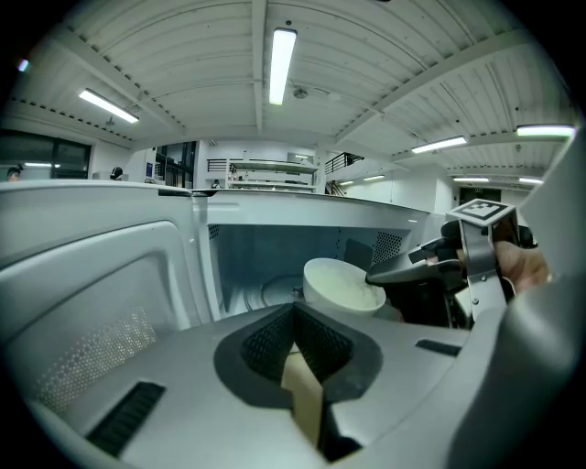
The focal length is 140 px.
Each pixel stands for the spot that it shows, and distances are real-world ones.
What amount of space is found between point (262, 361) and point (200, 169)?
21.392 feet

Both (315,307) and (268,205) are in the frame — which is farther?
(268,205)

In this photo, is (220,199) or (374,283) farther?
(374,283)

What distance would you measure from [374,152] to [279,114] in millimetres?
2908

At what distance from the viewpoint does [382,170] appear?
456.6cm

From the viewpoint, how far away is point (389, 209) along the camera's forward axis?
157mm

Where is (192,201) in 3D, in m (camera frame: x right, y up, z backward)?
(-0.086, 0.029, -0.102)

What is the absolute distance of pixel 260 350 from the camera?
0.066m

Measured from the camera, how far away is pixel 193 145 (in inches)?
168.27

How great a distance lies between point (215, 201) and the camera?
121mm

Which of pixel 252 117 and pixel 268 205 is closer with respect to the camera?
pixel 268 205

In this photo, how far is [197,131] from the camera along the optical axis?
245.1cm

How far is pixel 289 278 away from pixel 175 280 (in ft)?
1.004

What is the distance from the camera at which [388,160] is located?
3.514 metres

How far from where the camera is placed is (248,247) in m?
0.394

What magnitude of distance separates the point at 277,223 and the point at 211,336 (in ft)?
0.351

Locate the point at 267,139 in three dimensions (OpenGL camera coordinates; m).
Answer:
(-0.584, 2.317, -2.924)
